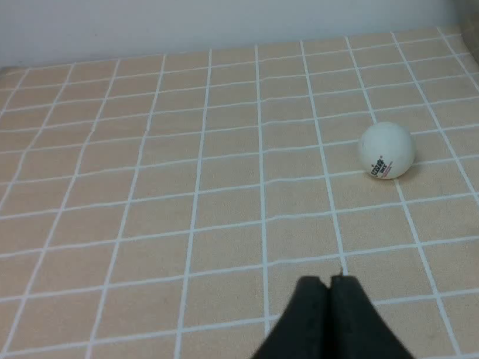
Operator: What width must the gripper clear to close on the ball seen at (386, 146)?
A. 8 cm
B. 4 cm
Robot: B
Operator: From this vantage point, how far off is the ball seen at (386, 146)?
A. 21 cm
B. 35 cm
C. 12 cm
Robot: B
